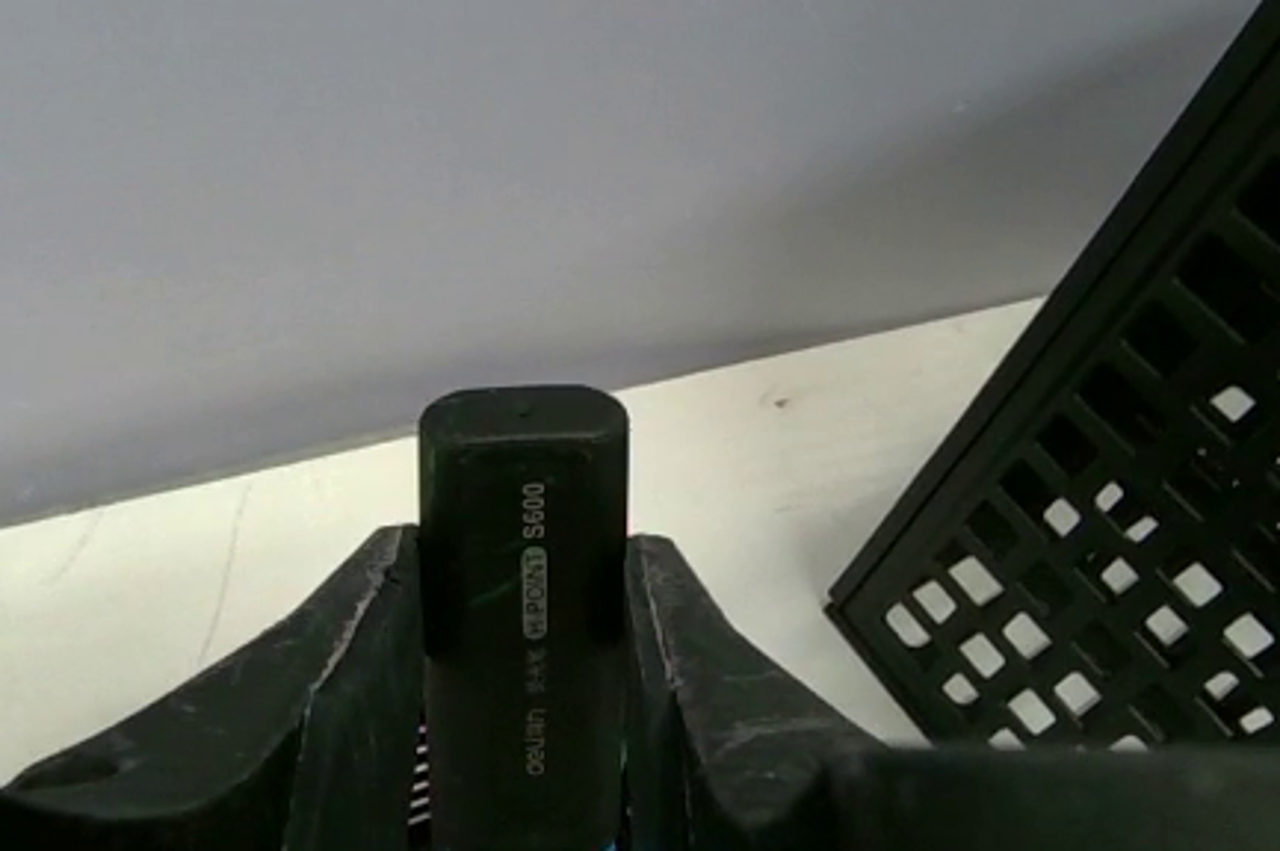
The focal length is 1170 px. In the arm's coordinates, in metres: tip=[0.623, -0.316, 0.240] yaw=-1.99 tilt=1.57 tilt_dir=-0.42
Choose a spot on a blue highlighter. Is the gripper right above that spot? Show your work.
Blue highlighter: pixel (521, 465)
Going straight down, the gripper lands at: (527, 561)
Offset right in the picture ~ -0.003 m
Offset up in the picture ~ 0.000 m
Picture right, in the arm's axes = (cos(yaw), sin(yaw)) = (cos(-1.99), sin(-1.99)) = (-0.407, -0.913)
Picture up, in the arm's axes = (-sin(yaw), cos(yaw)) = (0.913, -0.407)
Move = offset right * picture right + offset up * picture up = -0.003 * (-0.407, -0.913) + 0.000 * (0.913, -0.407) = (0.001, 0.003) m
New position = tip + move = (0.623, -0.316) + (0.001, 0.003) = (0.624, -0.313) m
Distance to move = sqrt(0.001**2 + 0.003**2) = 0.003 m
Lined up (within 0.02 m)? 0.003 < 0.02, so yes
